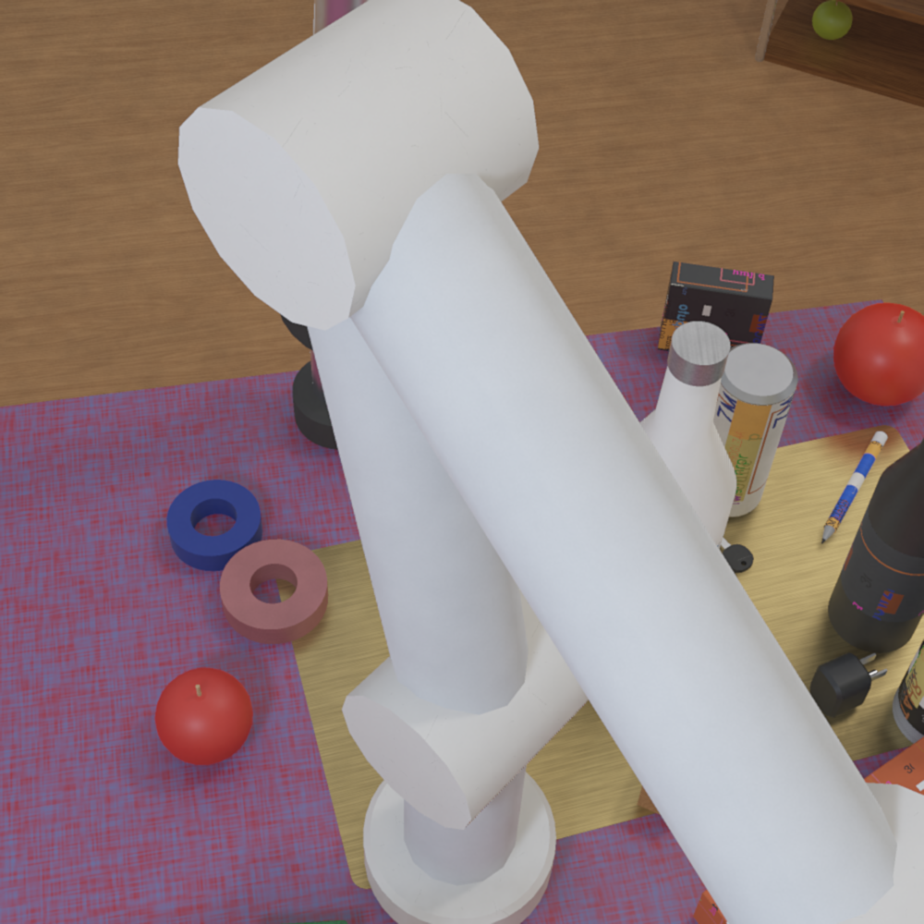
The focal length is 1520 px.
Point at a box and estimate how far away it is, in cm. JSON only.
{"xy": [717, 302], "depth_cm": 113.1}
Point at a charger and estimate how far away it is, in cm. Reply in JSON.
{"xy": [843, 684], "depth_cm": 96.6}
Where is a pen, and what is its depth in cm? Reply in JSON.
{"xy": [854, 485], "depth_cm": 109.6}
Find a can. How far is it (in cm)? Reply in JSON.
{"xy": [753, 416], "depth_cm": 99.2}
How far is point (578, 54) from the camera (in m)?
2.90
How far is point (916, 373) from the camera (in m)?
1.11
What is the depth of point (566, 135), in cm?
275.5
